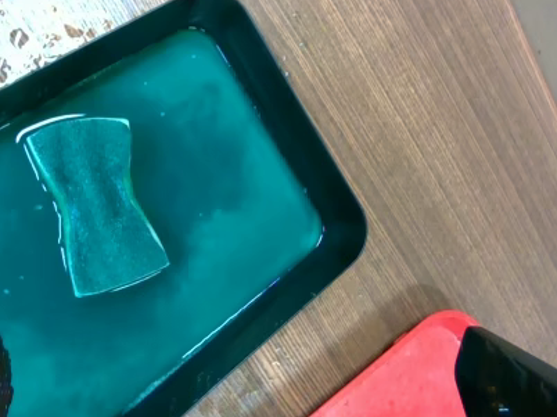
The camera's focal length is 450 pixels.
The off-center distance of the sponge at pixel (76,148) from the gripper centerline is 8.1 cm left.
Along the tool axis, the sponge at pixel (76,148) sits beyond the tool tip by 14.7 cm.
